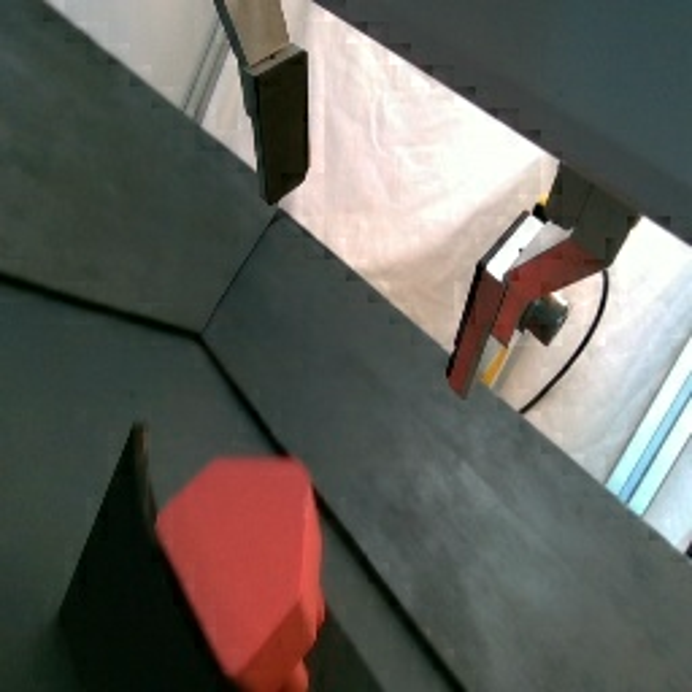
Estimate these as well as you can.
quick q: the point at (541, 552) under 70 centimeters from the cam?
Yes
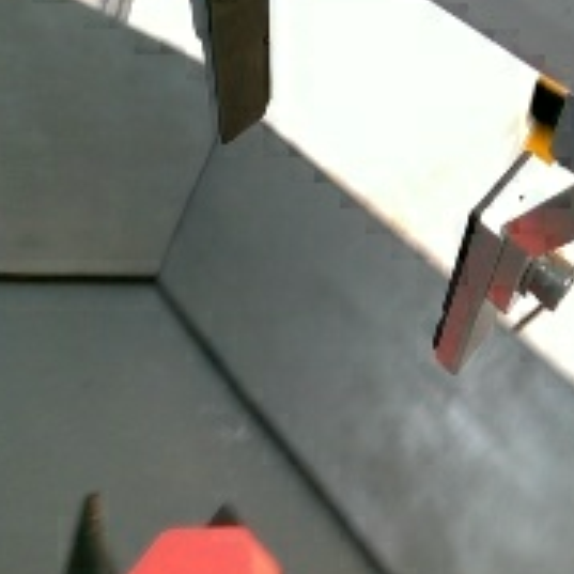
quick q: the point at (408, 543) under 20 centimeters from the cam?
No
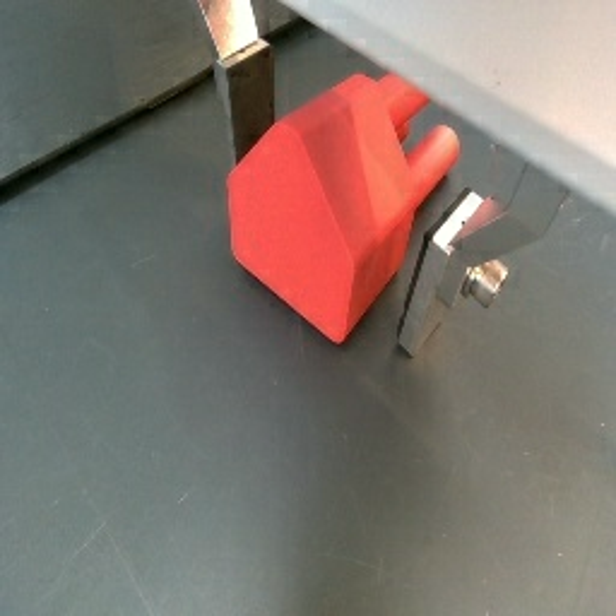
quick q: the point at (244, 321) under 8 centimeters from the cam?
No
